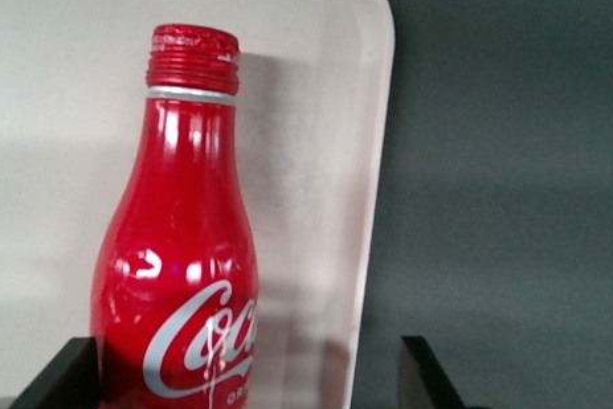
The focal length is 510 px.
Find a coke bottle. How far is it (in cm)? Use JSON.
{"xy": [172, 323], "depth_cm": 13.6}
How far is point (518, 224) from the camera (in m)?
0.20
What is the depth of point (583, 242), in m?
0.20
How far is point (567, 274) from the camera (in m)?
0.20
